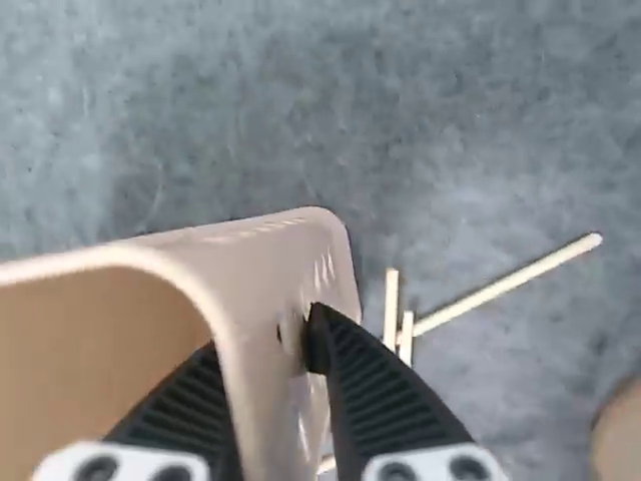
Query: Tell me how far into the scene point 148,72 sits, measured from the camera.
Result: 23.1 cm
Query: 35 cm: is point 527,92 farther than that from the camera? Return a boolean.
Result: false
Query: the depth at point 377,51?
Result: 21.1 cm
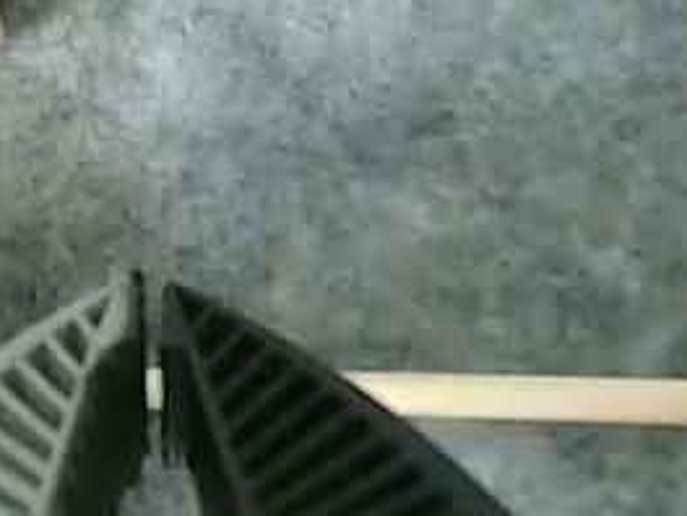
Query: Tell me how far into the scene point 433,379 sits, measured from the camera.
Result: 15.3 cm
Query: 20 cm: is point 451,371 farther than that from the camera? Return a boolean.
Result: false
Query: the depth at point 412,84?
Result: 15.1 cm
